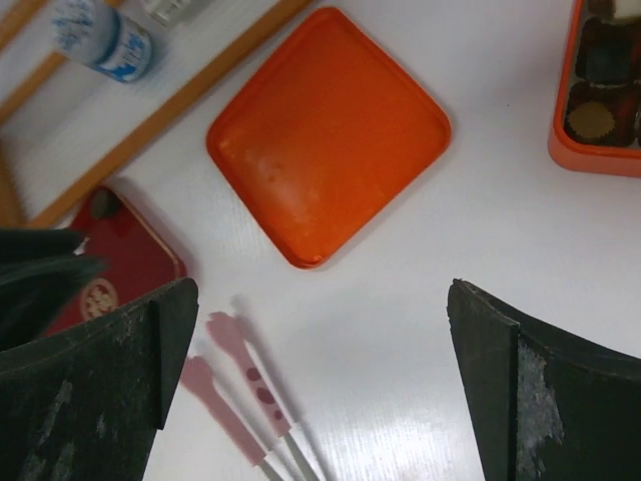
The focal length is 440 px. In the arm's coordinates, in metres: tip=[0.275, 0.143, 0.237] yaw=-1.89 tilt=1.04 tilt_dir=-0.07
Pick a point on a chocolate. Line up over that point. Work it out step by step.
Chocolate: pixel (606, 67)
Spot straight below the gripper: (441, 292)
Offset right in the image ≈ 0.121 m
Offset up in the image ≈ 0.148 m
Image right, in the arm's axes = (cos(yaw), sin(yaw)) = (cos(-1.89), sin(-1.89)) = (-0.314, -0.949)
Image up, in the arm's axes = (-sin(yaw), cos(yaw)) = (0.949, -0.314)
Move = offset right × image right + offset up × image up = 0.121 × (-0.314, -0.949) + 0.148 × (0.949, -0.314) = (0.102, -0.161) m
Target = tip + move = (0.275, 0.143) + (0.102, -0.161) = (0.377, -0.018) m
Distance to move = √(0.102² + (-0.161)²) = 0.191 m
Lined up to begin with (within 0.02 m)? 0.191 ≥ 0.02, so no
